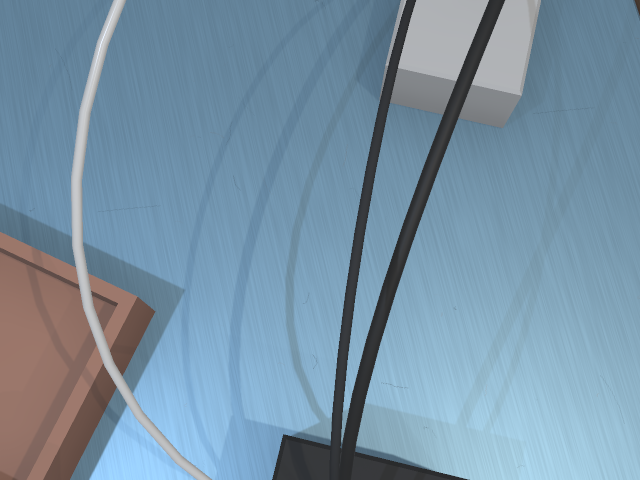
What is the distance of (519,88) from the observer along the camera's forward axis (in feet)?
1.687

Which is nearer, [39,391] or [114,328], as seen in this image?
[114,328]

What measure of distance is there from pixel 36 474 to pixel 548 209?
327 mm

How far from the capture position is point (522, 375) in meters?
0.538

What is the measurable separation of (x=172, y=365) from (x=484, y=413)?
0.600 ft

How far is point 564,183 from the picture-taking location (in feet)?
1.847

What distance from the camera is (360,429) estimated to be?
0.531 m

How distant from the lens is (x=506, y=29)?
0.522 m

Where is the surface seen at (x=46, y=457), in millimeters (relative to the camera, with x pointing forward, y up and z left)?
(473, -111, 140)

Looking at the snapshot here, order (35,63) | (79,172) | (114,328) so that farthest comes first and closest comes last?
(35,63) > (114,328) > (79,172)

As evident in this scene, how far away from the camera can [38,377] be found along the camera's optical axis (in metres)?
0.534

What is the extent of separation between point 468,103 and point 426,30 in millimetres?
52

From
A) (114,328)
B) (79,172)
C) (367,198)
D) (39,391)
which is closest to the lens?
(367,198)

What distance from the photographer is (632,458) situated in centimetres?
52.8

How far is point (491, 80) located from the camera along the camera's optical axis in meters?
0.515

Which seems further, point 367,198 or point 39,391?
point 39,391

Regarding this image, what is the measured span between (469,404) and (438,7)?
0.228 metres

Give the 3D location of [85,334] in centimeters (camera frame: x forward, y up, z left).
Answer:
(53.9, -5.5, 13.7)

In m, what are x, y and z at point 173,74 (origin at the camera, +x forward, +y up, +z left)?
(0.578, 0.103, 0.092)

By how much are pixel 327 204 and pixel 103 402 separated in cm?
17.4

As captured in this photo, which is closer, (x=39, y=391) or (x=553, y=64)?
(x=39, y=391)

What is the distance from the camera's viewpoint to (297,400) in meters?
0.534

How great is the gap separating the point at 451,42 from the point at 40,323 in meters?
0.287
